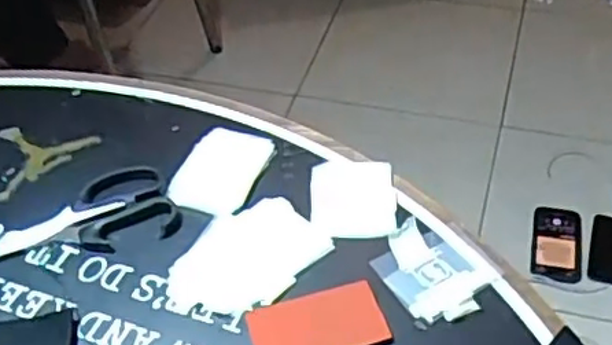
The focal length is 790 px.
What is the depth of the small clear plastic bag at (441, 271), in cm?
54.1
